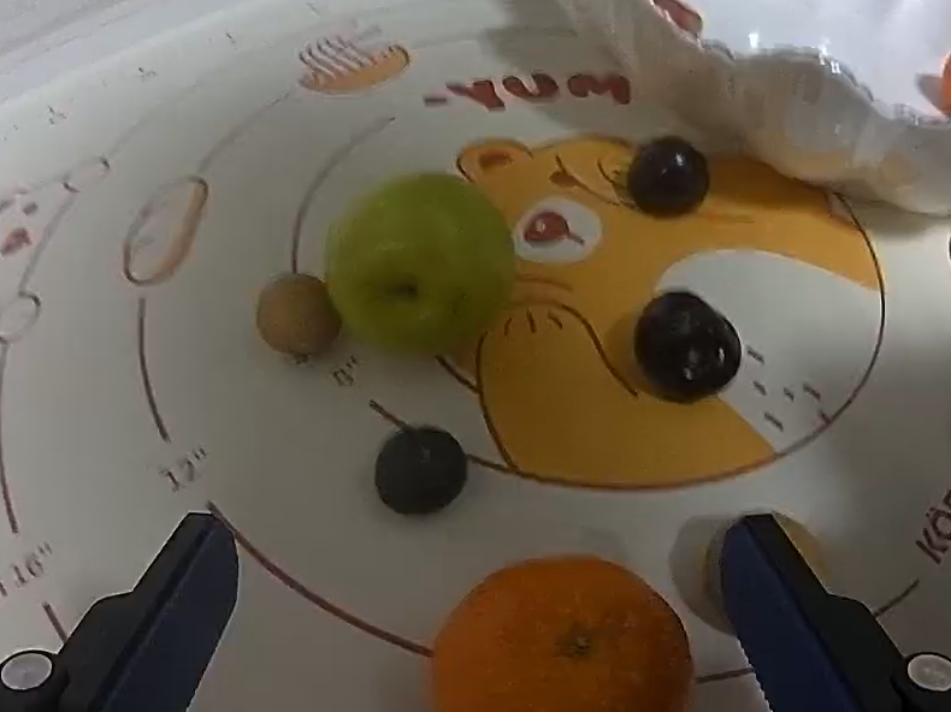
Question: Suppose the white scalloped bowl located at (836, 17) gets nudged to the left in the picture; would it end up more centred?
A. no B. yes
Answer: B

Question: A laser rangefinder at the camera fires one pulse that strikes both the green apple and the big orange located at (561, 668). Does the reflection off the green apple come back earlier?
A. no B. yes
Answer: A

